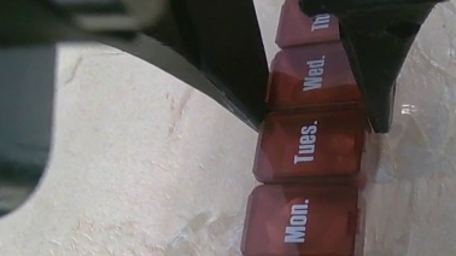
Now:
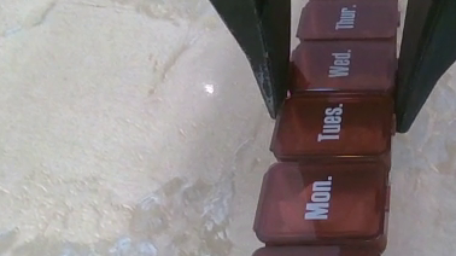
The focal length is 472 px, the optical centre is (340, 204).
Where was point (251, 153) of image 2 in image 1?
hidden
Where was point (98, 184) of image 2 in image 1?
[133, 227]
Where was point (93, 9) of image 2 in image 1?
[114, 57]
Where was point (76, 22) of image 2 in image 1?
[101, 73]
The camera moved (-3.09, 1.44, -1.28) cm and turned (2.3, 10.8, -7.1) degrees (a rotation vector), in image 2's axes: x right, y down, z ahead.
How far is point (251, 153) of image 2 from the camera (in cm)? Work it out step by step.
Match in image 1: hidden, so can't triangulate
Estimated depth ≈ 22.4 cm
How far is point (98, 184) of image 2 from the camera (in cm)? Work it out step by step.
Match in image 1: (133, 227)
Lens distortion: small
With the camera's turn undone = (133, 227) rotated by (-2.3, -10.8, 7.1) degrees = (13, 215)
Parallax in x = 13 - 98 = -85 px
Pixels from centre = 13 - 340 = -327 px
Depth = (focal length * move right - pixels from centre * move ahead) / parallax = (472 * (-3.09) - (-327) * (-1.28)) / (-85) = (-1458.48 - 418.56) / (-85) = -1877.04 / (-85) = 22.1 cm
